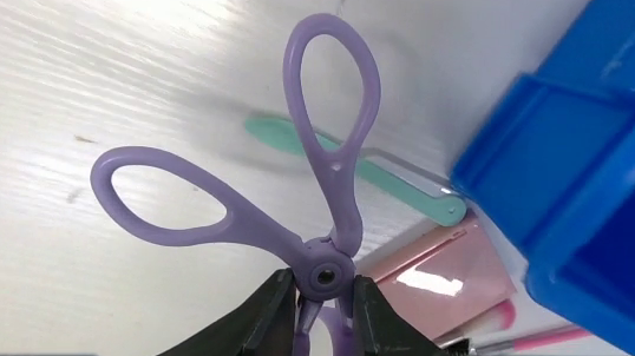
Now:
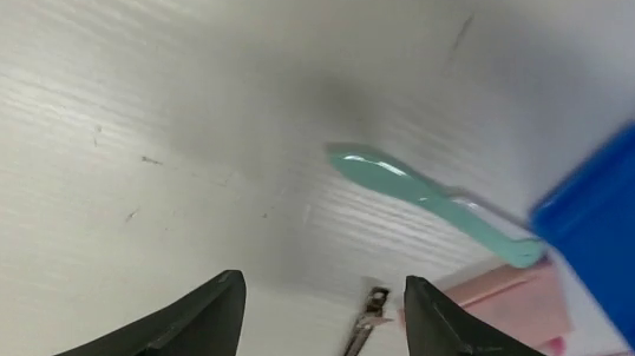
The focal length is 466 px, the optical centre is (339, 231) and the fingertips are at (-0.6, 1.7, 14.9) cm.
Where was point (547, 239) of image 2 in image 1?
[464, 192]
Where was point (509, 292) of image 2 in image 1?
[440, 251]
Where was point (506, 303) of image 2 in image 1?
[442, 264]
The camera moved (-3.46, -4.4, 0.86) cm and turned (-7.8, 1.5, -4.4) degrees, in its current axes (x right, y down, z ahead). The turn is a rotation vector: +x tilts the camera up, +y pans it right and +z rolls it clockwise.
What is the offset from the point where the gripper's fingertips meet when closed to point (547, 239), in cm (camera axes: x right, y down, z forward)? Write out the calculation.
Match in image 1: (464, 192)
Lens distortion: small
With the camera's turn undone = (464, 192) rotated by (7.8, -1.5, 4.4) degrees = (458, 137)
Parallax in y = 137 - 239 = -102 px
Pixels from centre = 137 - 231 = -94 px
Depth = (focal length · move down - pixels from centre · move ahead) / parallax = (466 · (-4.4) - (-94) · 0.86) / (-102) = (-2050.4 - (-80.84)) / (-102) = -1969.56 / (-102) = 19.3 cm
Right of the camera = (x - centre x) · depth / focal length = (547 - 339) · 19.3 / 466 = 8.6 cm
Down from the camera = (y - centre y) · depth / focal length = (239 - 231) · 19.3 / 466 = 0.3 cm
Offset = (right, down, depth) - fingertips = (8.6, 0.3, 19.3) - (-0.6, 1.7, 14.9) = (9.2, -1.4, 4.4) cm
Would closing now pinch that exact spot? no
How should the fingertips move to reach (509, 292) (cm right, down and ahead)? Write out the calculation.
Match in image 1: (440, 251)
Lens distortion: small
With the camera's turn undone = (440, 251) rotated by (7.8, -1.5, 4.4) degrees = (428, 195)
Parallax in y = 195 - 292 = -97 px
Pixels from centre = 195 - 231 = -36 px
Depth = (focal length · move down - pixels from centre · move ahead) / parallax = (466 · (-4.4) - (-36) · 0.86) / (-97) = (-2050.4 - (-30.96)) / (-97) = -2019.44 / (-97) = 20.8 cm
Right of the camera = (x - centre x) · depth / focal length = (509 - 339) · 20.8 / 466 = 7.6 cm
Down from the camera = (y - centre y) · depth / focal length = (292 - 231) · 20.8 / 466 = 2.7 cm
Offset = (right, down, depth) - fingertips = (7.6, 2.7, 20.8) - (-0.6, 1.7, 14.9) = (8.2, 1.0, 5.9) cm
Would closing now pinch that exact spot? no
